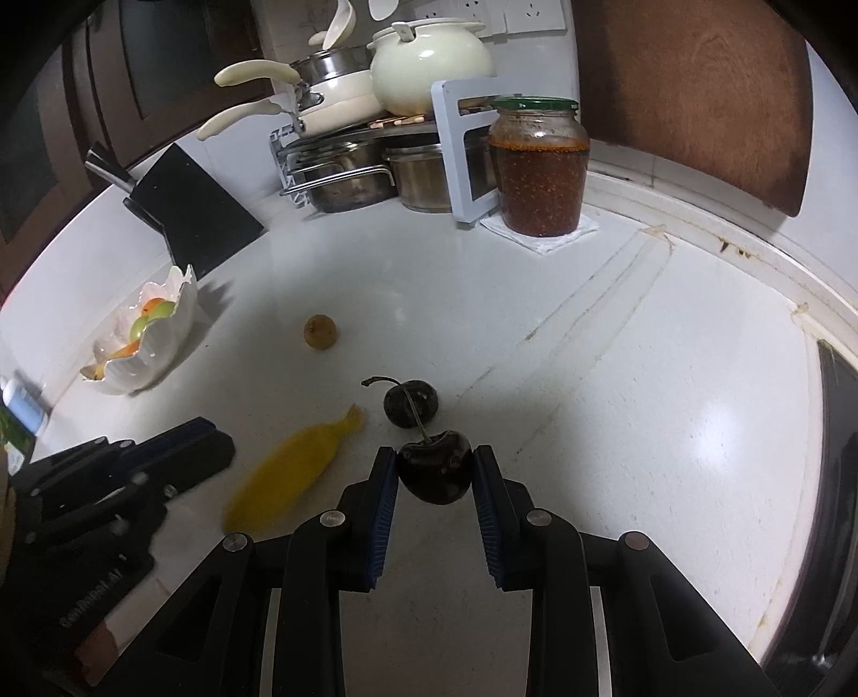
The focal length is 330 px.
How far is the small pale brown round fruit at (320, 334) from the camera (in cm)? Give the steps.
Actual size: about 2.7 cm
Edges: (320, 314), (320, 349)
Apparent size = 349 - 314 = 35 px
Depth = focal length * actual size / apparent size = 330 * 2.7 / 35 = 25.5 cm
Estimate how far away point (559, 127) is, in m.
0.22
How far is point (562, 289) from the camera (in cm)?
25.1
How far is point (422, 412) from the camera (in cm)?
17.5
